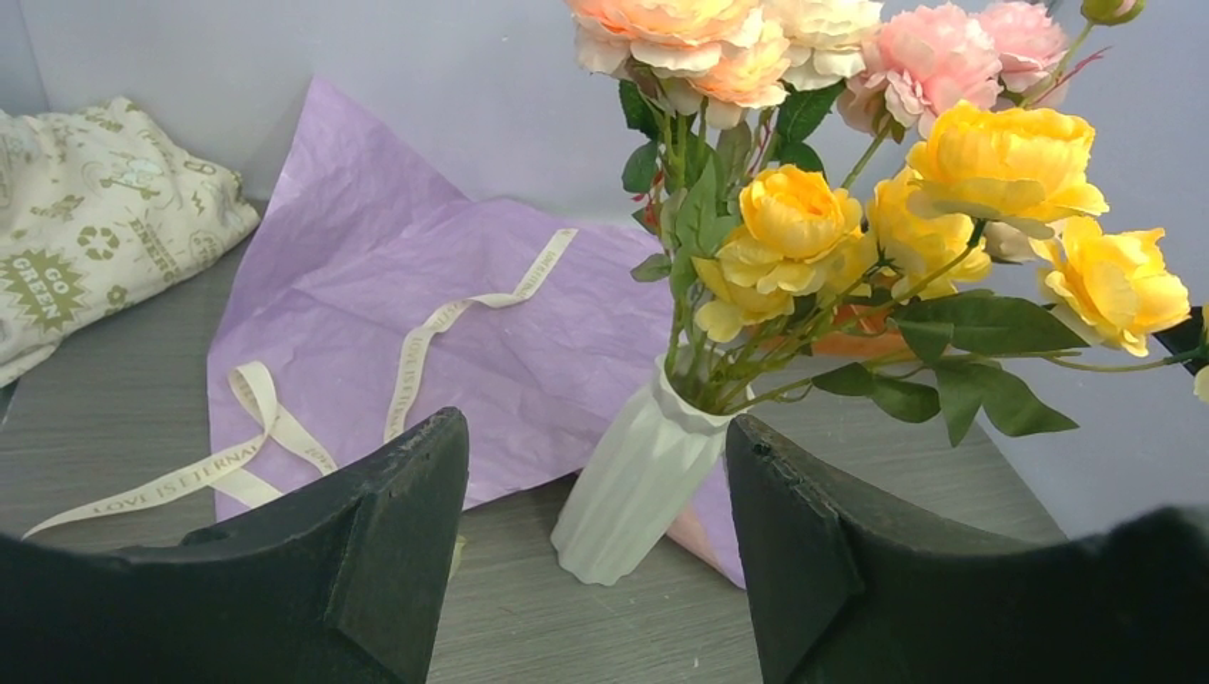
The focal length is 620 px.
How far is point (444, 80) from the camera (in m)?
0.71
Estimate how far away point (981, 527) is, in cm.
74.5
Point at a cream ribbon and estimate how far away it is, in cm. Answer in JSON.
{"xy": [220, 473], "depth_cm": 48.8}
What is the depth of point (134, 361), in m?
0.53
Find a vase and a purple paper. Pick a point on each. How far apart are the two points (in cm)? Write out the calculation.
Vase: pixel (652, 462), depth ≈ 41.2 cm
Purple paper: pixel (375, 245), depth ≈ 72.1 cm
Gap in the image plane ≈ 35.9 cm
Depth gap = 72.1 - 41.2 = 30.9 cm
Total distance = √(gap in the image plane² + depth gap²) = √(35.9² + 30.9²) = 47.4 cm
